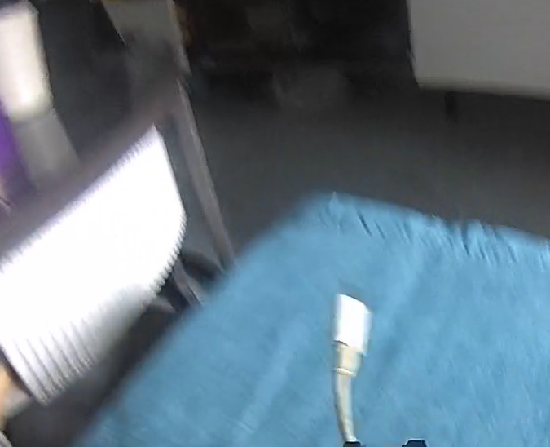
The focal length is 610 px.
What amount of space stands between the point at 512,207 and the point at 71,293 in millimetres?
808

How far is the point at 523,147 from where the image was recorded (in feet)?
3.988

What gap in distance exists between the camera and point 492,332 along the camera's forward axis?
292 mm

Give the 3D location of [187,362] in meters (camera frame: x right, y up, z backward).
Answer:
(-0.049, -0.074, -0.324)

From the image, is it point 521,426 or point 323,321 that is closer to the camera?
point 521,426

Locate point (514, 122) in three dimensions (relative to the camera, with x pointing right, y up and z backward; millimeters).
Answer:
(538, 243, -1305)

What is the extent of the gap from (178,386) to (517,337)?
17.9 centimetres

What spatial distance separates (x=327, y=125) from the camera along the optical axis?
4.799ft

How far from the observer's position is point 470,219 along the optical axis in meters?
1.049

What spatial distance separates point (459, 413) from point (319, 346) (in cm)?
8.5

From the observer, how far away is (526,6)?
91.9cm

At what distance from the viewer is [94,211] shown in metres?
0.577

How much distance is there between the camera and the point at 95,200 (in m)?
0.578

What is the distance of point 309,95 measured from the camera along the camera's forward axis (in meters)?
1.533

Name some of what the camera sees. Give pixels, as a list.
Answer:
- coiled white cable (350,328)

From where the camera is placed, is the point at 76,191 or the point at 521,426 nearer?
the point at 521,426

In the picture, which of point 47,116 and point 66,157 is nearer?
point 66,157

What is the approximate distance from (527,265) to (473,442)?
0.120m
